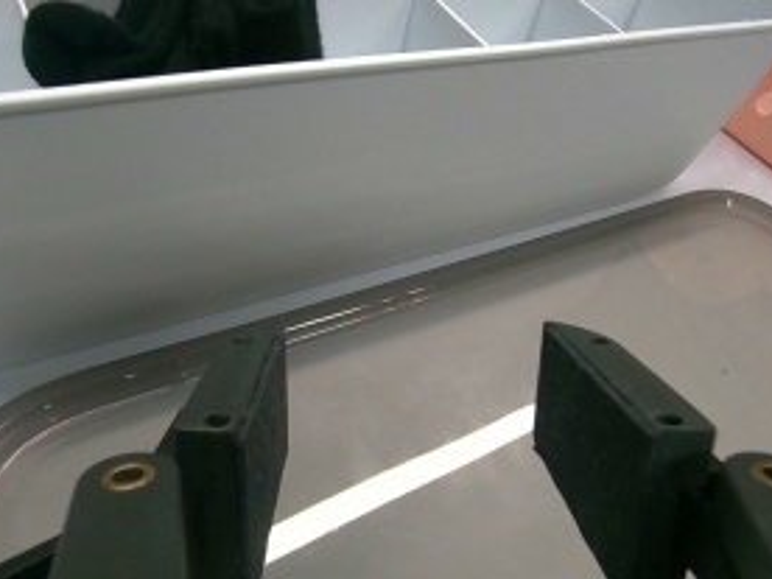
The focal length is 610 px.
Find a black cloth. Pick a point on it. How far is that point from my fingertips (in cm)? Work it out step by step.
Where the fingertips would meet: pixel (402, 376), depth ≈ 11.4 cm
Black cloth: pixel (177, 34), depth ≈ 12.6 cm
Ahead = object depth - fingertip depth = 12.6 - 11.4 = 1.2 cm
Right of the fingertips ≈ -4.6 cm
Down from the fingertips ≈ -7.0 cm
Distance = sqrt(ahead^2 + right^2 + down^2) = sqrt(1.2^2 + (-4.6)^2 + (-7.0)^2) = 8.5 cm
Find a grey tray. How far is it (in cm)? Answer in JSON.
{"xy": [765, 337], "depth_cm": 21.1}
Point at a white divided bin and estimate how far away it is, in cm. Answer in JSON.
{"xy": [244, 180], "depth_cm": 13.1}
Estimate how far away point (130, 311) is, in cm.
15.1
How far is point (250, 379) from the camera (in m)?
0.08
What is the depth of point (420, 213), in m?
0.17
